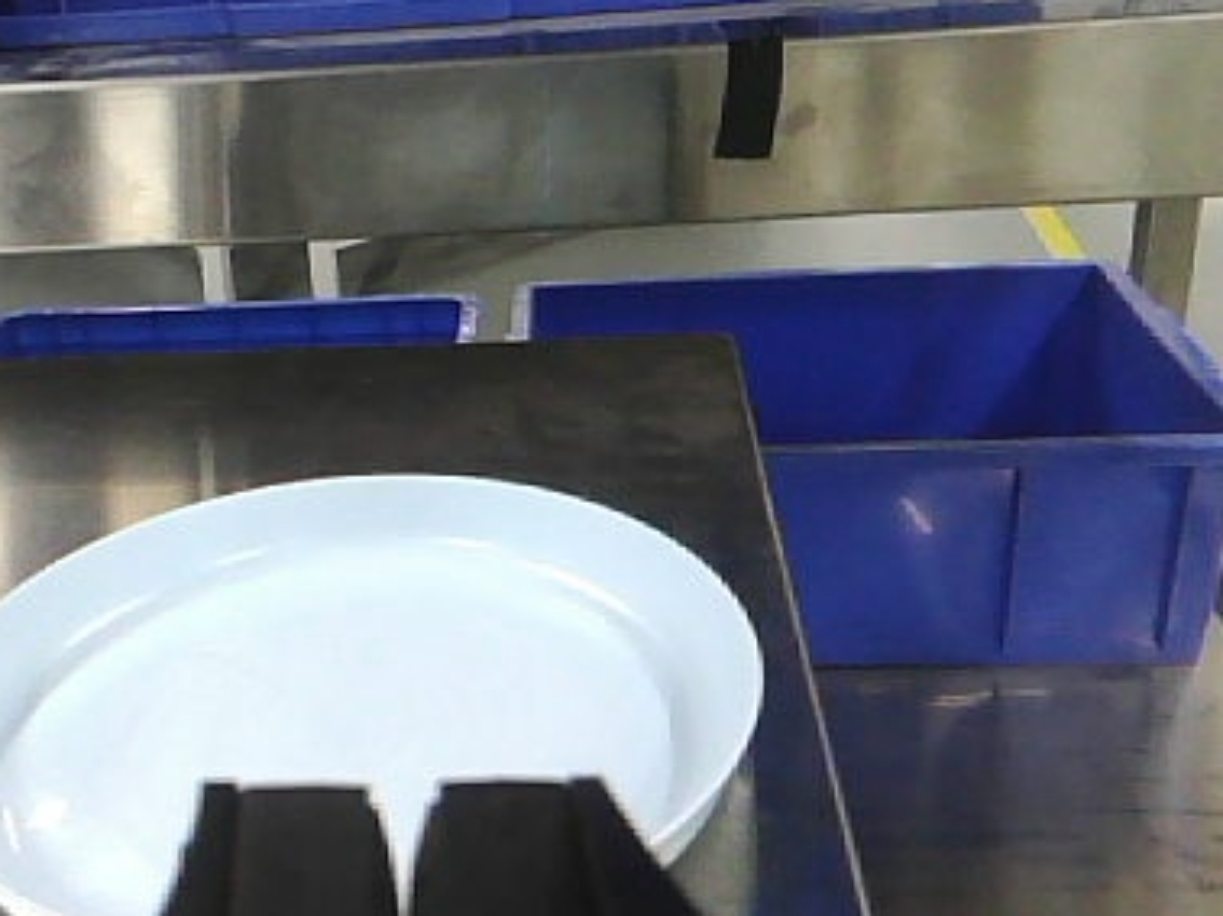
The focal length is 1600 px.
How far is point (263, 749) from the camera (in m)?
0.362
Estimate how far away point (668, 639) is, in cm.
37.5
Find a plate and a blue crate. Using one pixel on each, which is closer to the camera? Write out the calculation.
Plate: pixel (393, 636), depth ≈ 39.8 cm
Blue crate: pixel (1004, 445), depth ≈ 103.7 cm
Comparison: 39.8 < 103.7
Closer: plate
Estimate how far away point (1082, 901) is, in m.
0.897
